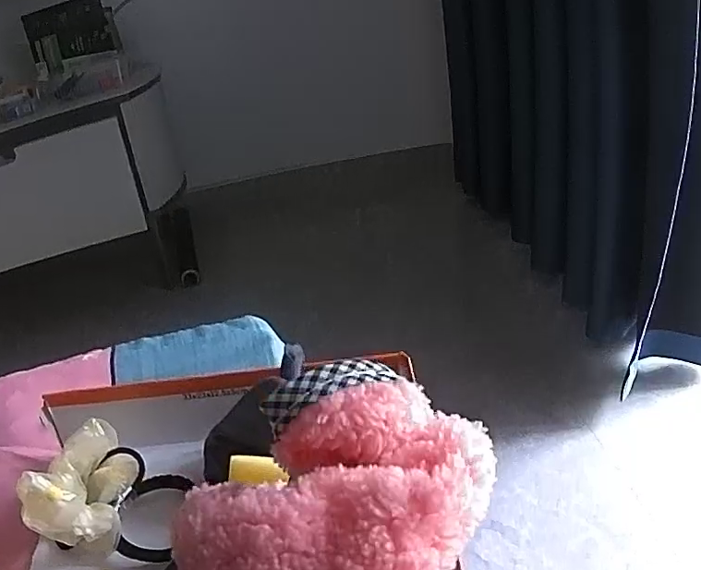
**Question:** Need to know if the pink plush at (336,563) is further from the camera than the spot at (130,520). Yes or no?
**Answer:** No.

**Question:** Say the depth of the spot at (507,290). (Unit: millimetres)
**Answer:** 1224 millimetres.

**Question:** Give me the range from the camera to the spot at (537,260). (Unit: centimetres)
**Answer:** 122.5 centimetres.

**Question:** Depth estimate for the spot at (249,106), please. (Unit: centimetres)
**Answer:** 158.2 centimetres.

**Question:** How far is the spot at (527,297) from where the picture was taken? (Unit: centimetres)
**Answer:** 119.9 centimetres.

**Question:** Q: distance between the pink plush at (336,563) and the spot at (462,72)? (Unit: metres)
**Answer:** 1.457 metres.

